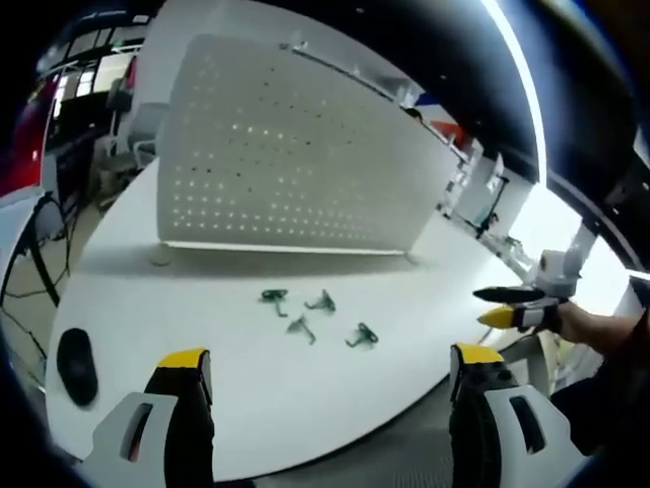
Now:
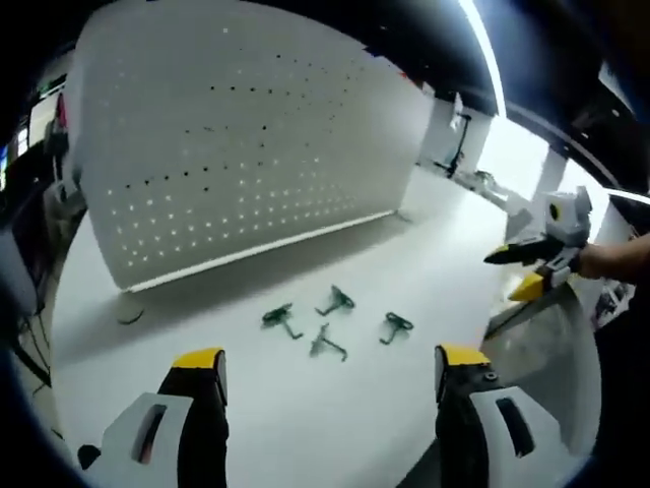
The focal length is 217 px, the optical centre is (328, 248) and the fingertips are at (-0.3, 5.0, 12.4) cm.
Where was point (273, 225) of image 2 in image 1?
[293, 233]
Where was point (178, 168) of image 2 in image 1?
[234, 166]
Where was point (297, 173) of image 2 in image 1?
[322, 197]
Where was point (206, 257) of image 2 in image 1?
[235, 241]
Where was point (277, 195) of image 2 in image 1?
[302, 211]
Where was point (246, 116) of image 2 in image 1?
[295, 133]
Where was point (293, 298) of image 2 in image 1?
[290, 288]
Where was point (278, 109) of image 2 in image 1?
[322, 133]
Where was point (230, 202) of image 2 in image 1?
[264, 205]
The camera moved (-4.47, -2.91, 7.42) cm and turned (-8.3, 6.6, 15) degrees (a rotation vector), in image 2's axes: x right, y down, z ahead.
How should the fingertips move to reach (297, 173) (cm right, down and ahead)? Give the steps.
Match in image 1: (322, 197)
Lens distortion: small
With the camera's turn undone = (322, 197) rotated by (8.3, -6.6, -15) degrees = (278, 169)
Shift in x = 278 - 297 = -19 px
Pixels from centre = 278 - 328 = -50 px
Depth = (focal length * move right - pixels from centre * move ahead) / shift = (217 * (-4.47) - (-50) * 7.42) / (-19) = (-969.99 - (-371)) / (-19) = -598.99 / (-19) = 31.5 cm
Right of the camera ~ -4.8 cm
Down from the camera ~ -11.5 cm
From the fingertips = (right, down, depth) - fingertips = (-4.8, -11.5, 31.5) - (-0.3, 5.0, 12.4) = (-4.5, -16.5, 19.1) cm
Is that point where the fingertips would close? no
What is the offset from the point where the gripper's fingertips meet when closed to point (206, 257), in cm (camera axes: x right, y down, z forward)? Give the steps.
Match in image 1: (235, 241)
Lens distortion: significant, but it mostly cancels in the depth
With the camera's turn undone = (235, 241) rotated by (8.3, -6.6, -15) degrees = (200, 238)
Shift in y = 238 - 257 = -19 px
Pixels from centre = 238 - 248 = -10 px
Depth = (focal length * move down - pixels from centre * move ahead) / shift = (217 * (-2.91) - (-10) * 7.42) / (-19) = (-631.47 - (-74.2)) / (-19) = -557.27 / (-19) = 29.3 cm
Right of the camera ~ -18.6 cm
Down from the camera ~ 1.4 cm
From the fingertips = (right, down, depth) - fingertips = (-18.6, 1.4, 29.3) - (-0.3, 5.0, 12.4) = (-18.3, -3.6, 16.9) cm
Is that point where the fingertips would close? no
